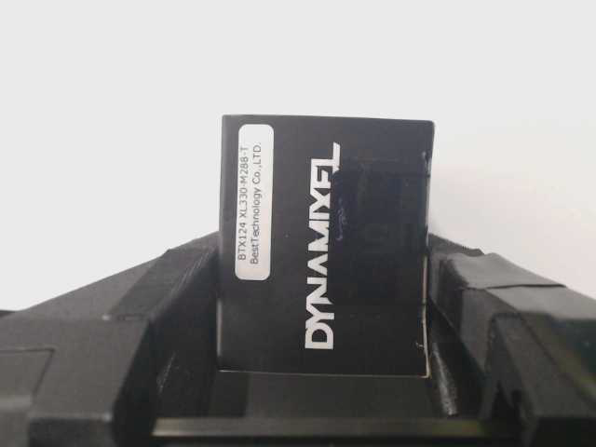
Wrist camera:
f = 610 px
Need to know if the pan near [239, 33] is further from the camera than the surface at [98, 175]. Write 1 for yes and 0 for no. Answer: Not visible
Estimate how far from the lens the surface at [210, 63] is. (Unit: millimeters) Number only. Answer: 200
Locate the box with one point. Answer: [321, 244]
